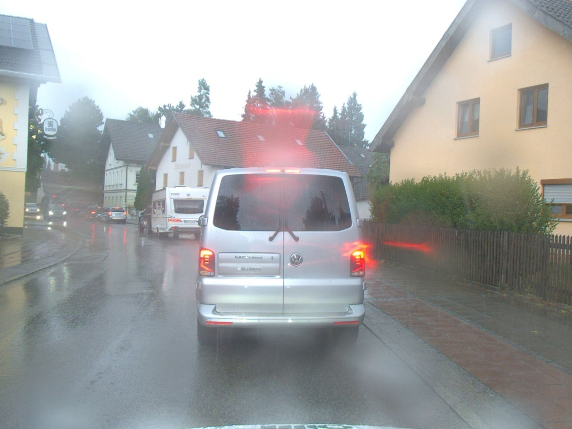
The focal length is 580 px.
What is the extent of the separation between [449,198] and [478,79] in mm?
7379

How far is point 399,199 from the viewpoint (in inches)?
639

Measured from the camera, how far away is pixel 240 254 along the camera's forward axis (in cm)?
590

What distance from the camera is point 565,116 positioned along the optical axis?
53.0 ft

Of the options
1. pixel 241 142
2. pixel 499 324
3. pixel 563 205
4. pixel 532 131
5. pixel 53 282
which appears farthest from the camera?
pixel 241 142

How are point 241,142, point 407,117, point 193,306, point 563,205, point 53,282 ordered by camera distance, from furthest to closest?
point 241,142 > point 407,117 > point 563,205 > point 53,282 > point 193,306

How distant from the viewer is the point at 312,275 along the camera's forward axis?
5.95m

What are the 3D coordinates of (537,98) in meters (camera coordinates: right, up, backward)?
(8.13, 3.57, -18.77)

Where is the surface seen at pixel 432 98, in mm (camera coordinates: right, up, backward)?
(5294, 4007, -20986)

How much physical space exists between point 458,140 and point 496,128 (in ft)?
5.43

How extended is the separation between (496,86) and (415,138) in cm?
399

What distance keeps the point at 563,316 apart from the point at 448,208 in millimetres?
5118

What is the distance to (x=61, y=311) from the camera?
8.98 metres

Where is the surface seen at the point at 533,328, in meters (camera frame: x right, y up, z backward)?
(3.11, -1.37, -7.33)

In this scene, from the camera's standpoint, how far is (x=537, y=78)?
17018 millimetres

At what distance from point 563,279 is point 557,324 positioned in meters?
1.60

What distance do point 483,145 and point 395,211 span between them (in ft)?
15.1

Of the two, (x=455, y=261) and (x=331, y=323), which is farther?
(x=455, y=261)

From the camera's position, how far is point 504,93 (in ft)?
59.3

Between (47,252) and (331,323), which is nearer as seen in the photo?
(331,323)

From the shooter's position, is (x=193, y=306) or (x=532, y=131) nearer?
(x=193, y=306)

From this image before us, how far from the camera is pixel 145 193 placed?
59979mm

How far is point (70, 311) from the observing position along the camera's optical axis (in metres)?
8.90
